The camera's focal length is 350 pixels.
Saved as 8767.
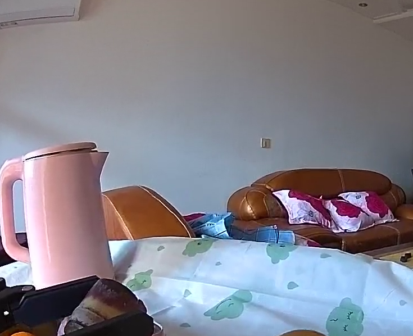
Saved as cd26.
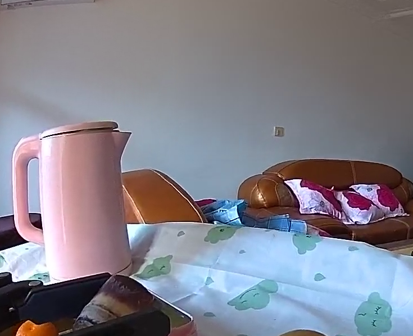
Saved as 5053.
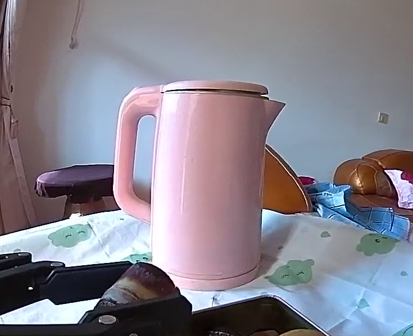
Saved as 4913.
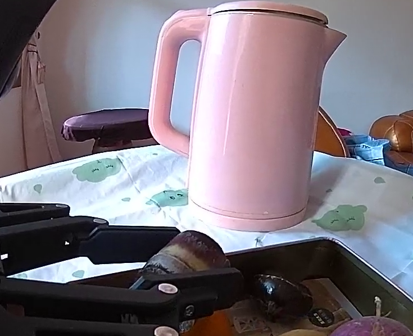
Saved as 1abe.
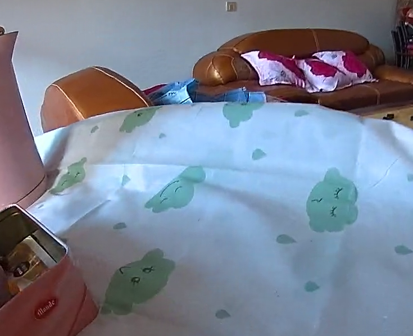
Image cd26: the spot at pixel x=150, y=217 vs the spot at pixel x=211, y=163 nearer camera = The spot at pixel x=150, y=217
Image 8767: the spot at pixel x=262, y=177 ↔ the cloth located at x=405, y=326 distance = 9.2 ft
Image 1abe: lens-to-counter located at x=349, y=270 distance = 0.6 ft
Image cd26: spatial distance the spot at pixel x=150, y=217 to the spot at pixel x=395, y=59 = 12.0 ft
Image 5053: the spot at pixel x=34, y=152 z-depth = 7.8 ft
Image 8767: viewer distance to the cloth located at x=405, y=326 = 1.0 ft
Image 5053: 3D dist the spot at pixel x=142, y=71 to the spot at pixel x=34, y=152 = 3.2 ft
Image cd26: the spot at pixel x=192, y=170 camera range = 9.2 ft
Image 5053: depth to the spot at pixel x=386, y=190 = 7.4 ft
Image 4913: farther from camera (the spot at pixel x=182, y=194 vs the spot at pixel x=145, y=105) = The spot at pixel x=145, y=105
